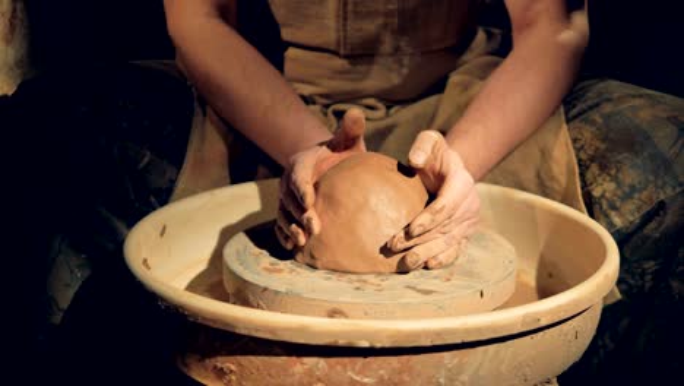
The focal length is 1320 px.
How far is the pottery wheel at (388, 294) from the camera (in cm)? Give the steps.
Edges: (223, 268), (517, 272)
Physical span ≈ 30.4 cm
Span in the image = √((517 − 223)² + (272 − 268)²) = 294 px
Distance = focal length × physical span ÷ span in the image = 1320 × 30.4 ÷ 294 = 136.5 cm
